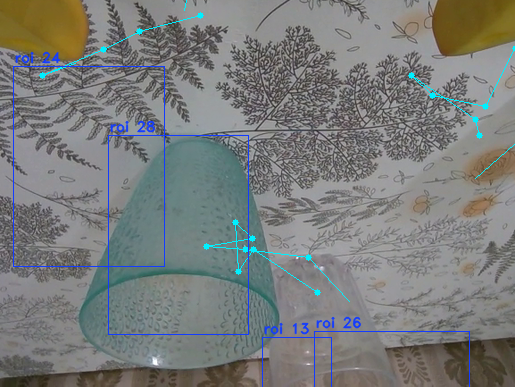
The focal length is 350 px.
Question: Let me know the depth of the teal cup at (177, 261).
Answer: 11.6 cm.

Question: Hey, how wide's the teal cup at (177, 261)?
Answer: 6.9 cm.

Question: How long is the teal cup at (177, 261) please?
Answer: 10.3 cm.

